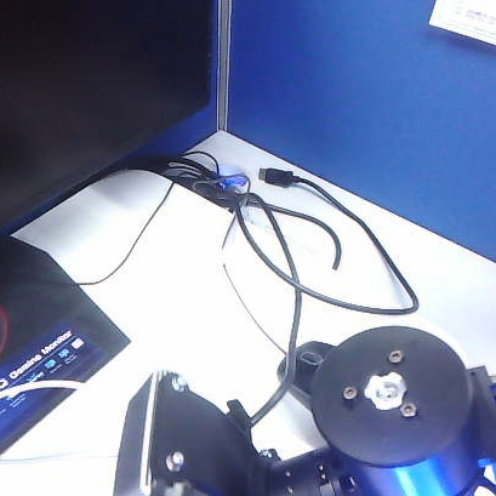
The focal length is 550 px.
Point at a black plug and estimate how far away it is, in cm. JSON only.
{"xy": [281, 178], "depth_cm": 76.0}
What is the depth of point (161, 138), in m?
0.750
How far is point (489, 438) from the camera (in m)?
0.211
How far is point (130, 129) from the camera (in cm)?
46.7
